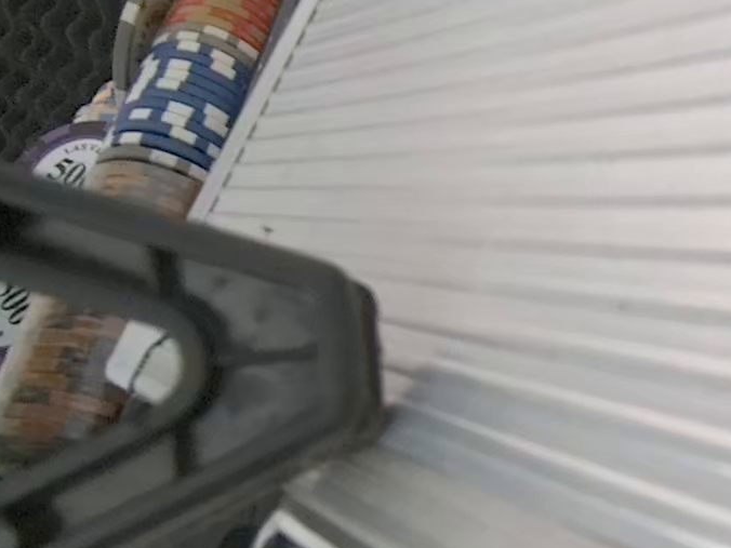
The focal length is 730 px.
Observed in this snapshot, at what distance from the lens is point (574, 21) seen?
0.09 metres

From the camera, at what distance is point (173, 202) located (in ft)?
0.69

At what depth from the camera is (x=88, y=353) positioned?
0.627 feet

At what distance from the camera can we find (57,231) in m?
0.08

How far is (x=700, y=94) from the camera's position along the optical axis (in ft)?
0.21

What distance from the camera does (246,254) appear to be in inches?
2.95

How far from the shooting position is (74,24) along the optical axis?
39.8 cm

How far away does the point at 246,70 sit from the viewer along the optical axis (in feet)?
0.77

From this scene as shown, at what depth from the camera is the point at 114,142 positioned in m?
0.22
